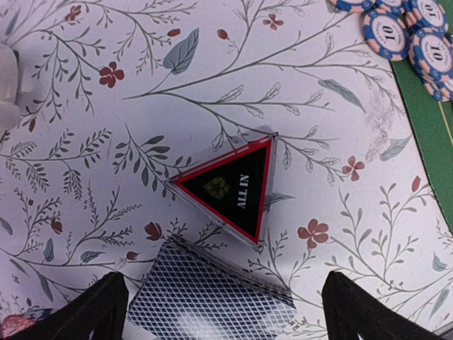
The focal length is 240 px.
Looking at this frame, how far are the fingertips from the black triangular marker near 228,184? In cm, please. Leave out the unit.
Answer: 5.8
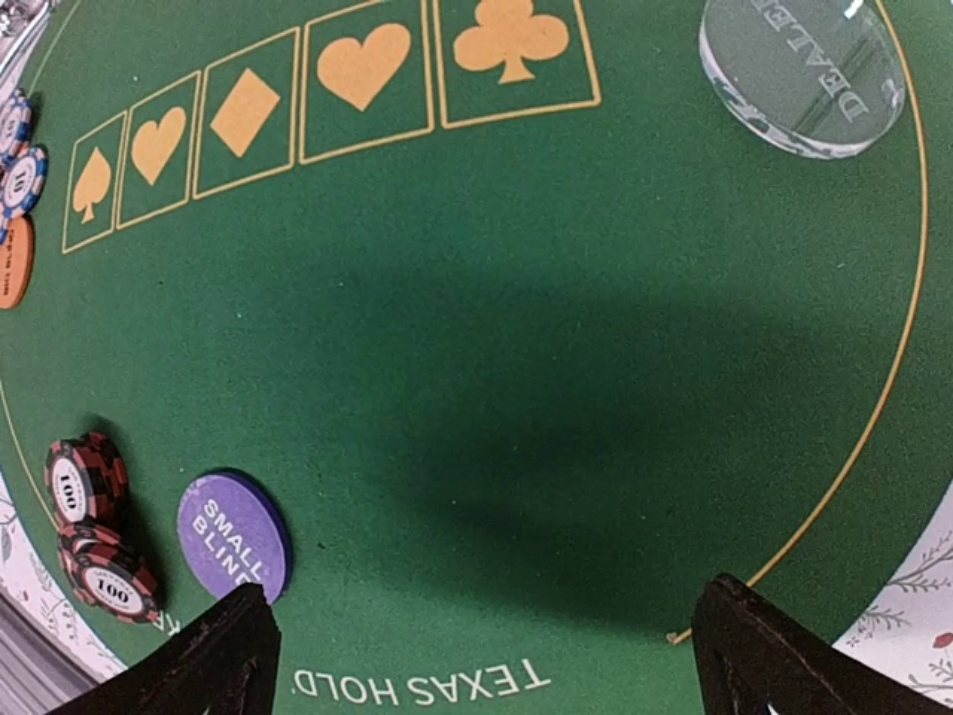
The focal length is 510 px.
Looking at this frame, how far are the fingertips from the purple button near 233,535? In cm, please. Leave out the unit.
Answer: 9.1
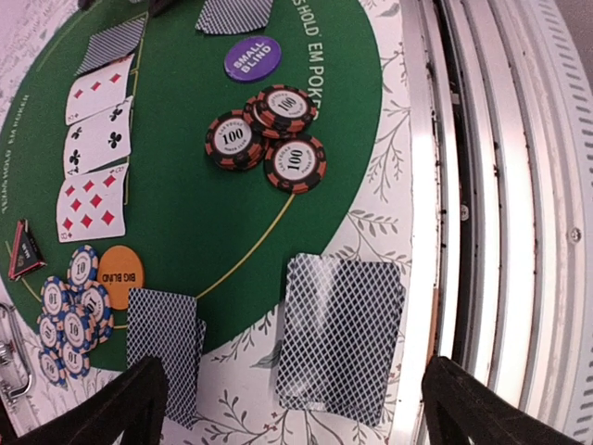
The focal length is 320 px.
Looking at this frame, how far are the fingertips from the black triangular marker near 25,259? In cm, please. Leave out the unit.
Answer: 29.9
